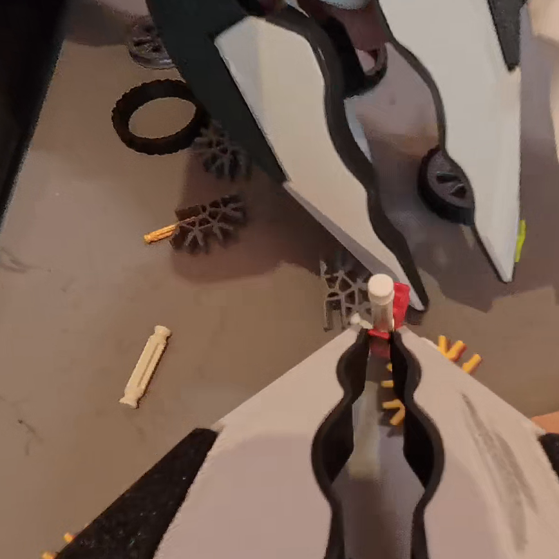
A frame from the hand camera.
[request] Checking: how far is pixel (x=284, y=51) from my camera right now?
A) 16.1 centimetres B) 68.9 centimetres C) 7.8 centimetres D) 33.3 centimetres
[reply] A
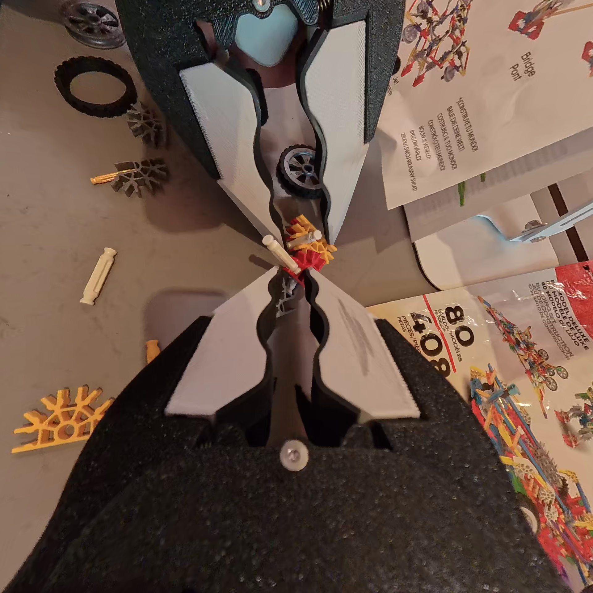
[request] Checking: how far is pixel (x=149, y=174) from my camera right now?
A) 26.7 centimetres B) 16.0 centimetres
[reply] B
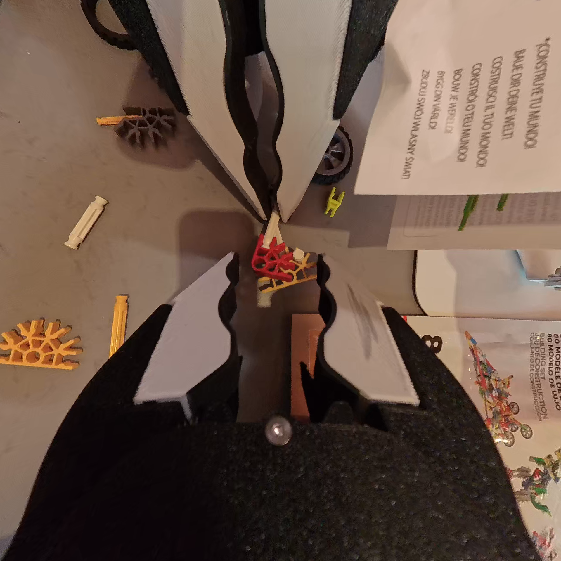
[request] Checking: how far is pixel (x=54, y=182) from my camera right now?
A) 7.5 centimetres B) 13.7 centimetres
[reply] B
